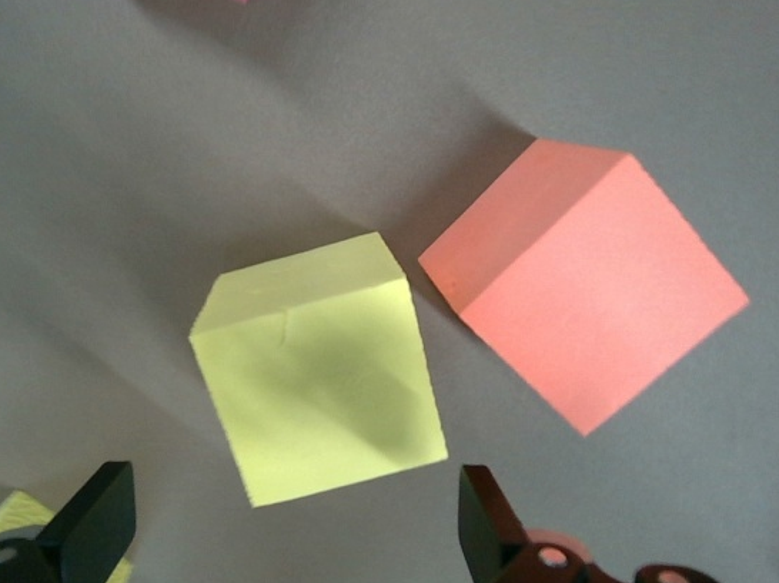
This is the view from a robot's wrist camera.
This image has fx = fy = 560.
Operator: Placing a thin print of this photo face up on a lightbox and looking down, which side would the pink block near [572, 267] appear on: right or left?
A) left B) right
Robot: B
Operator: The pink block near [572, 267] never gets reached by a sideways scan starting at the image centre if the scan goes which way, left or right?
A) left B) right
Robot: A
Operator: From the wrist camera's view, on which side of the gripper, left or right, could another object sit without sharing the yellow block near [20, 512]'s side?
A) right B) left
Robot: A
